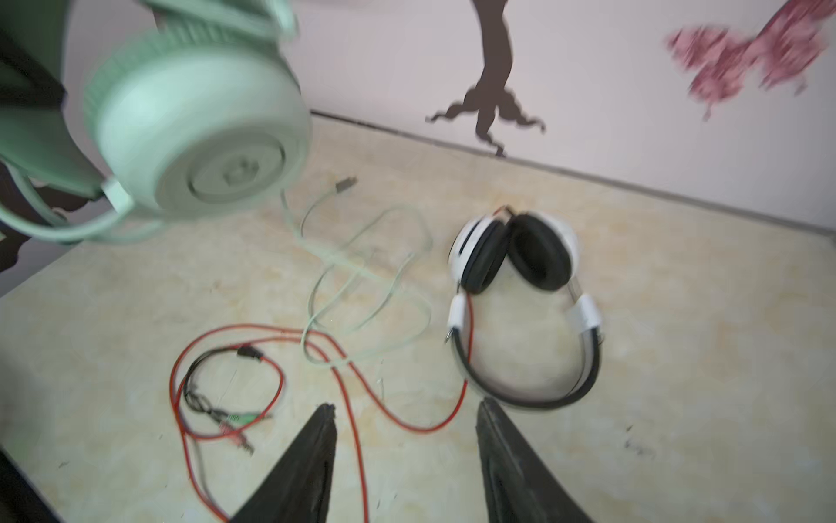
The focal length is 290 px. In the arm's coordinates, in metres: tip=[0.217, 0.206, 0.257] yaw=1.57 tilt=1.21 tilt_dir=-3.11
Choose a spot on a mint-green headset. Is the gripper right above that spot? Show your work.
Mint-green headset: at (198, 117)
Spot straight below the gripper: (421, 495)
Error right in the image ≈ -0.083 m
Error up in the image ≈ 0.098 m
Image right, in the arm's axes = (cos(yaw), sin(yaw)) = (cos(1.57), sin(1.57)) = (0.001, 1.000)
Image up, in the arm's axes = (-sin(yaw), cos(yaw)) = (-1.000, 0.001)
Move = error right * image right + error up * image up = -0.083 * (0.001, 1.000) + 0.098 * (-1.000, 0.001) = (-0.098, -0.083) m
Goal = tip + move = (0.217, 0.206) + (-0.098, -0.083) = (0.119, 0.123) m
Length of the move = sqrt((-0.098)^2 + (-0.083)^2) = 0.128 m
Lined up (within 0.02 m)? 0.128 >= 0.02, so no
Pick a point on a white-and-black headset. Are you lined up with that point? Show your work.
White-and-black headset: at (538, 240)
Spot straight below the gripper: (421, 495)
Error right in the image ≈ 0.152 m
Error up in the image ≈ 0.215 m
Image right, in the arm's axes = (cos(yaw), sin(yaw)) = (cos(1.57), sin(1.57)) = (0.001, 1.000)
Image up, in the arm's axes = (-sin(yaw), cos(yaw)) = (-1.000, 0.001)
Move = error right * image right + error up * image up = 0.152 * (0.001, 1.000) + 0.215 * (-1.000, 0.001) = (-0.215, 0.152) m
Goal = tip + move = (0.217, 0.206) + (-0.215, 0.152) = (0.002, 0.358) m
Length of the move = sqrt((-0.215)^2 + 0.152^2) = 0.263 m
Lined up (within 0.02 m)? 0.263 >= 0.02, so no
